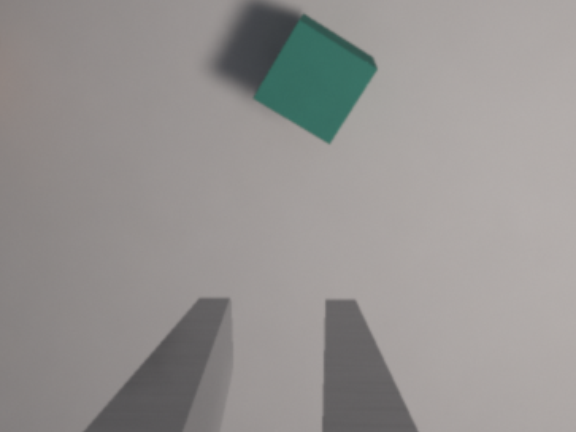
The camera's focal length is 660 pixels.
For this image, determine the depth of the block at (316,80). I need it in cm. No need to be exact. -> 39 centimeters
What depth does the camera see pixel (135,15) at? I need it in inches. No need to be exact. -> 17 inches
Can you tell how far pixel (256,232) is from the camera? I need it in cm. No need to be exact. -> 49 centimeters
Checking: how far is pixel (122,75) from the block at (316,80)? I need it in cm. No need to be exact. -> 14 centimeters
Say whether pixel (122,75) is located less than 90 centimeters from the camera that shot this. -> yep
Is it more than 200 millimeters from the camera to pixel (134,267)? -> yep
